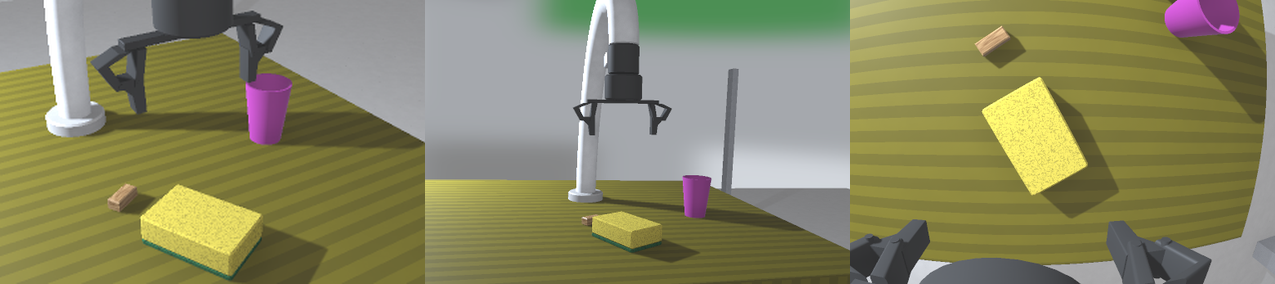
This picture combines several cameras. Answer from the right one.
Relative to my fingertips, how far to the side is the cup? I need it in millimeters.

right: 186 mm

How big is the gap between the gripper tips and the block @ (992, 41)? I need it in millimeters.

about 224 mm

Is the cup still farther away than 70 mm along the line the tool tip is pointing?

yes

